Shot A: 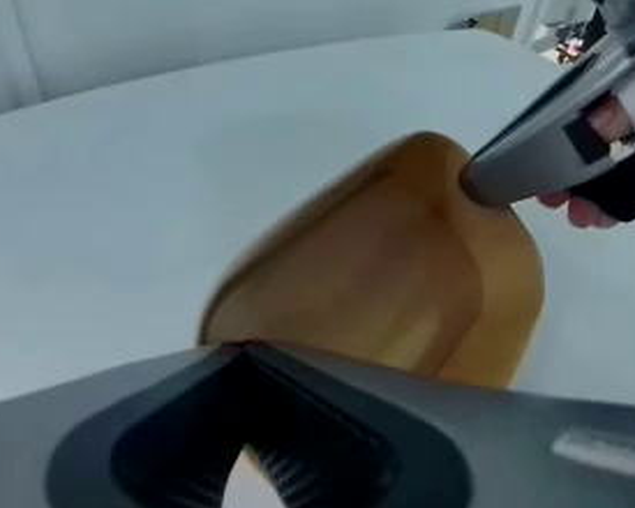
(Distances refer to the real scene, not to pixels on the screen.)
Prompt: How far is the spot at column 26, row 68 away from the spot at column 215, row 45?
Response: 27.9 cm

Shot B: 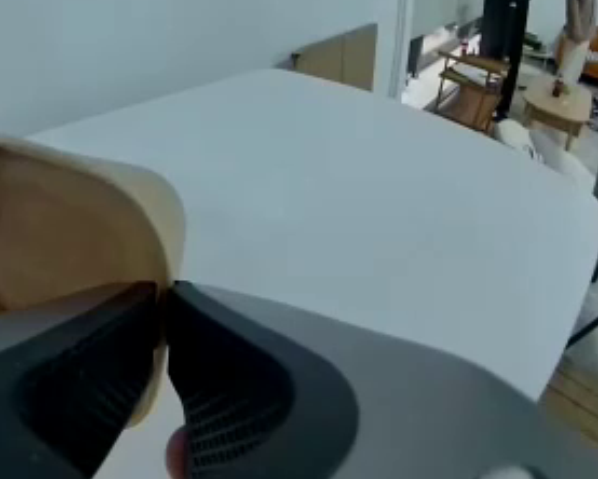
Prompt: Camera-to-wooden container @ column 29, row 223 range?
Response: 12.0 cm

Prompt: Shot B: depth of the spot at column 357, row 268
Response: 29.4 cm

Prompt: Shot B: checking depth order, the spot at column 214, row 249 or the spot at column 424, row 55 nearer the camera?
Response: the spot at column 214, row 249

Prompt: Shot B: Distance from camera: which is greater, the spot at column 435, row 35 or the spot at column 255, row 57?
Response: the spot at column 435, row 35

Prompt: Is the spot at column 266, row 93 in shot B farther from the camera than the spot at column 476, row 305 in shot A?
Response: yes

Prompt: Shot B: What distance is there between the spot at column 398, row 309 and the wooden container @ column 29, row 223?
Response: 25.4 cm

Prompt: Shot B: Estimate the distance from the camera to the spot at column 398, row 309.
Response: 27.1 cm

